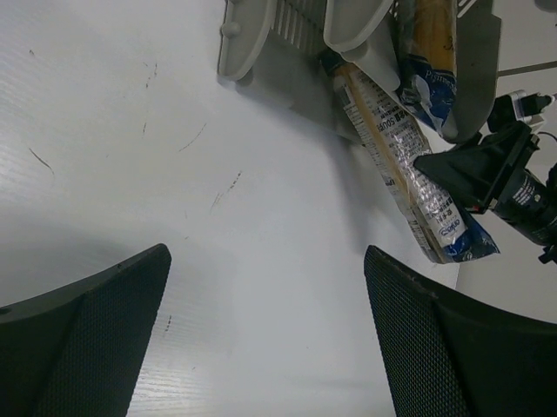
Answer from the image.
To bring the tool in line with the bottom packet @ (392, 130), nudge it right.
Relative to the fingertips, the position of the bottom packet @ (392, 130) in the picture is higher.
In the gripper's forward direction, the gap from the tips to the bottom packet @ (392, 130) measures 201 mm.
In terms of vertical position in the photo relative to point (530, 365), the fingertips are further up.
